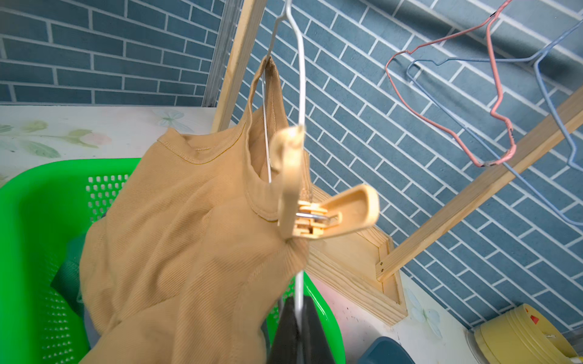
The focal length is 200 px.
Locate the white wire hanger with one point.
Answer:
(301, 94)

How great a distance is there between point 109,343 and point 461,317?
0.80 m

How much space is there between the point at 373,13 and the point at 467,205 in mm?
456

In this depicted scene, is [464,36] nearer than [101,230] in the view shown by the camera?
No

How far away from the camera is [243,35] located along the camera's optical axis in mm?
357

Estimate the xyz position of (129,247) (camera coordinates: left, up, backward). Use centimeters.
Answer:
(16.6, -5.5, -20.5)

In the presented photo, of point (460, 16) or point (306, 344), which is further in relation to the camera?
point (460, 16)

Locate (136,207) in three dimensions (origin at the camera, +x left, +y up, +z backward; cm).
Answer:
(16.8, -1.9, -21.6)

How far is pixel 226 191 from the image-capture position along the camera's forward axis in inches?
7.91

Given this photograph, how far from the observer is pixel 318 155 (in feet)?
2.17

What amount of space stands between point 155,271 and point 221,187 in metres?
0.10

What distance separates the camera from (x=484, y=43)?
0.42 metres

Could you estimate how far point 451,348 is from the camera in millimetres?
493

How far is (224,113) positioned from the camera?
44.0 centimetres

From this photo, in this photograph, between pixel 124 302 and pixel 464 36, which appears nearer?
pixel 124 302

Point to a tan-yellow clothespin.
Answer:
(300, 205)

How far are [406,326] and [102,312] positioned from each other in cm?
55.3

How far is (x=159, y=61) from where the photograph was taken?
0.58 m

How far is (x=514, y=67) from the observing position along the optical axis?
41.7 centimetres
